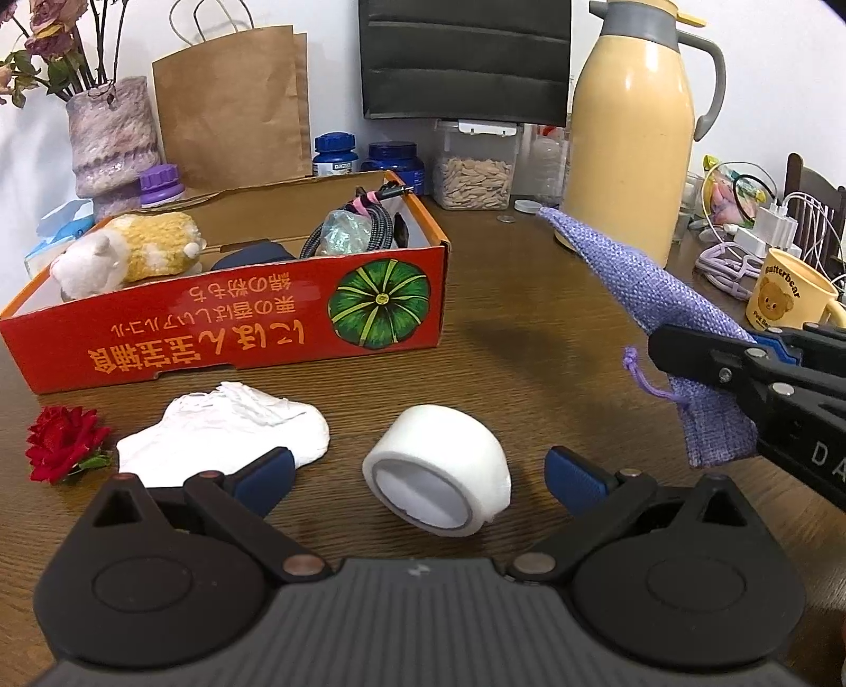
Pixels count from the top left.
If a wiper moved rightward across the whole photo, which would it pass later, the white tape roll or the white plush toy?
The white tape roll
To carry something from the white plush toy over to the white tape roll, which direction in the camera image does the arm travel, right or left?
Right
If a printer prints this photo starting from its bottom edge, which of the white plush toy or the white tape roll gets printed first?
The white tape roll
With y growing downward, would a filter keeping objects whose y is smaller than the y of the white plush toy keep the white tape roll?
No
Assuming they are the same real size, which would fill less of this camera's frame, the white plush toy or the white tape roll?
The white plush toy
